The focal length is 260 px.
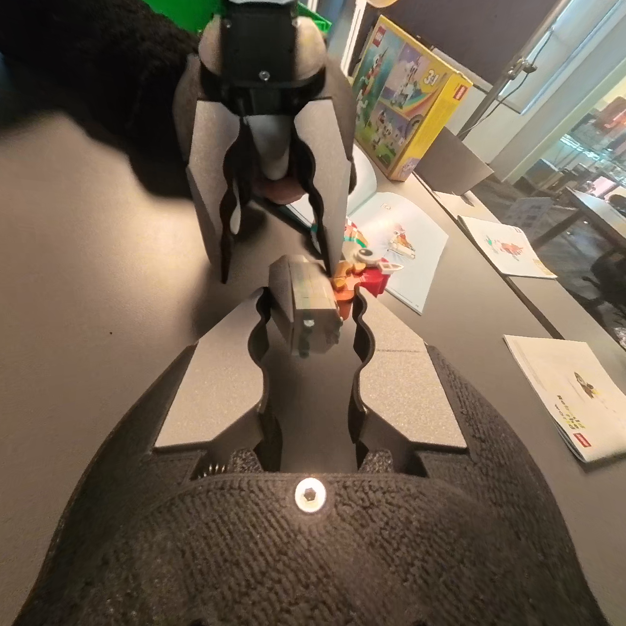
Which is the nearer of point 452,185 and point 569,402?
point 569,402

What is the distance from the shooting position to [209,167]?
14.0cm

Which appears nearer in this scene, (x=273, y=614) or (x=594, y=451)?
(x=273, y=614)

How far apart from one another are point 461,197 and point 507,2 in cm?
180.5

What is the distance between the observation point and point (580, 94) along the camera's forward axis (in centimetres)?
348.6

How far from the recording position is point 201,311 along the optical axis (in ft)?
0.576

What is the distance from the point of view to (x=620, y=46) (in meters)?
3.171

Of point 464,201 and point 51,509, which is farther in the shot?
point 464,201

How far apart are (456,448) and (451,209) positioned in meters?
0.499

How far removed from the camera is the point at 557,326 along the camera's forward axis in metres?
0.365

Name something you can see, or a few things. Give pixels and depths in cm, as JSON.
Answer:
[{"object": "open instruction booklet", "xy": [399, 237], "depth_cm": 31.4}, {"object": "lego box", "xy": [406, 101], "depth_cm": 38.2}, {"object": "grey table", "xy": [101, 271], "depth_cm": 16.4}]

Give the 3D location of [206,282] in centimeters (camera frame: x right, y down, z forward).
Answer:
(-7.6, -2.2, 18.9)

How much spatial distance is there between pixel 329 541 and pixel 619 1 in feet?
19.342

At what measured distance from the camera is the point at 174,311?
6.63 inches

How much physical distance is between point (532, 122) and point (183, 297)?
226.89 inches

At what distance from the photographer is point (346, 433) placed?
16.6 centimetres

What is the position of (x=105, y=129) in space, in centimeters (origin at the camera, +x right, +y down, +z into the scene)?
(-19.3, -17.1, 24.4)

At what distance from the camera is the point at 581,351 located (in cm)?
34.5
